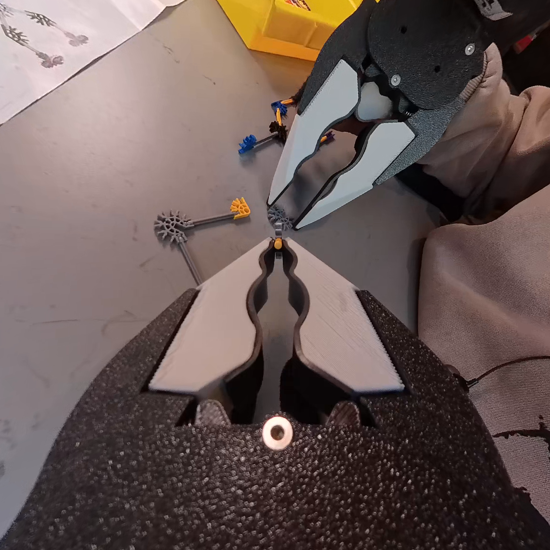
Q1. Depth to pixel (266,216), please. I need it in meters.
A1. 0.202

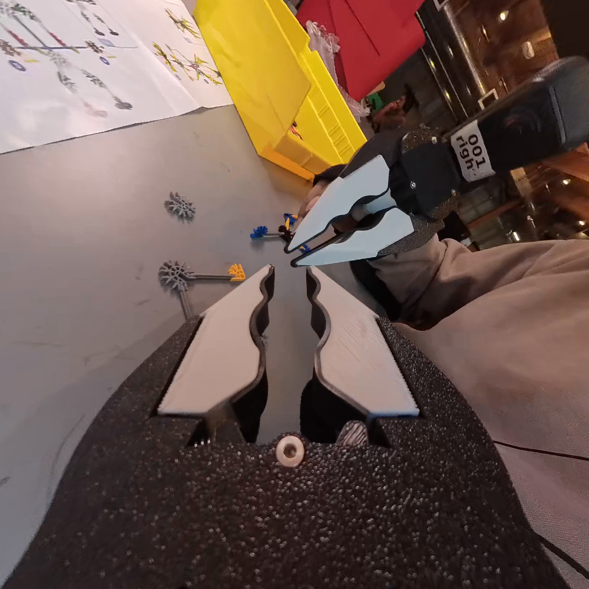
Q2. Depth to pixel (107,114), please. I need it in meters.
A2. 0.179

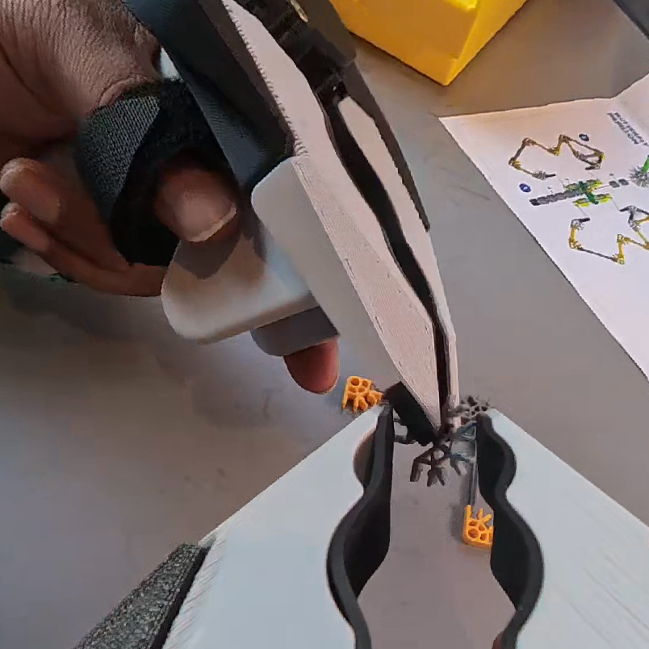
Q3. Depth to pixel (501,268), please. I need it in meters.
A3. 0.322

